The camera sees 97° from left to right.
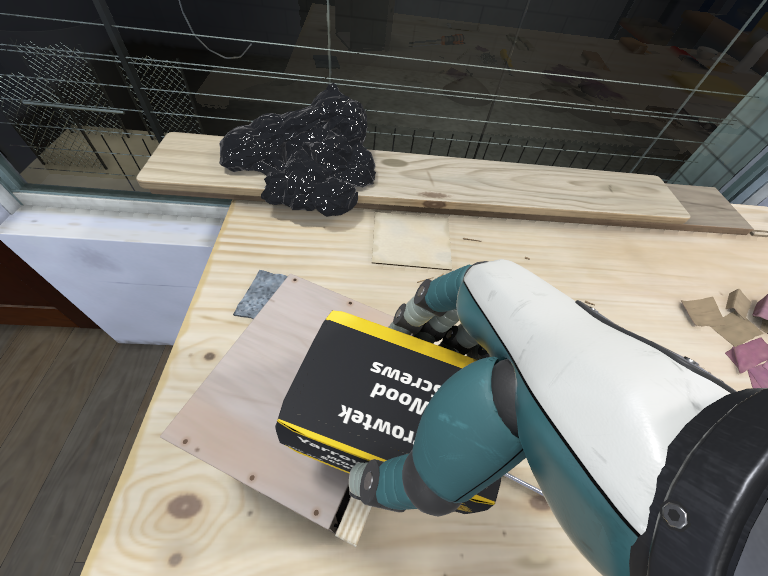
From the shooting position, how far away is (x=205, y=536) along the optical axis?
374 mm

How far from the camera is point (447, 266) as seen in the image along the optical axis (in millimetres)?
640

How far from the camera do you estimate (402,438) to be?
162 mm

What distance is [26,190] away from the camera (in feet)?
3.136

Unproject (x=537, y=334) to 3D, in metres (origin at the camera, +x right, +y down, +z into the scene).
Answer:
(0.040, 0.012, 0.089)

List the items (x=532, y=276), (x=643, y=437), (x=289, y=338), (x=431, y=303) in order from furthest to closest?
(x=289, y=338) > (x=431, y=303) > (x=532, y=276) > (x=643, y=437)

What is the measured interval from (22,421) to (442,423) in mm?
1804

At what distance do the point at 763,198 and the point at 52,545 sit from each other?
7.539ft

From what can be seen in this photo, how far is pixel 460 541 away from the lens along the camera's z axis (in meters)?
0.393

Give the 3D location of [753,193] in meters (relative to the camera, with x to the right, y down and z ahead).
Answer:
(1.026, -0.262, 0.941)

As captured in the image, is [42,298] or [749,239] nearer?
[749,239]

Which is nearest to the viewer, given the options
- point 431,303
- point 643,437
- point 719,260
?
point 643,437

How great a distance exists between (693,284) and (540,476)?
2.770ft

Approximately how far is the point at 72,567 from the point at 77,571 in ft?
0.069

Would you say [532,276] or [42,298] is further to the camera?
[42,298]

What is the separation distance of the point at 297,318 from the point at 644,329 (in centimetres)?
61.8

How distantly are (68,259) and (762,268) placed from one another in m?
1.779

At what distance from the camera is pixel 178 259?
1.011 metres

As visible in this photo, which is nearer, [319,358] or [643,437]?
[643,437]

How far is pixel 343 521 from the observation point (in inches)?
8.75

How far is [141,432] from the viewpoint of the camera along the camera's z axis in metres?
0.428

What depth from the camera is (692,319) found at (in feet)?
2.031

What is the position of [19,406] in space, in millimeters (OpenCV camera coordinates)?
(-1355, 441, 1260)
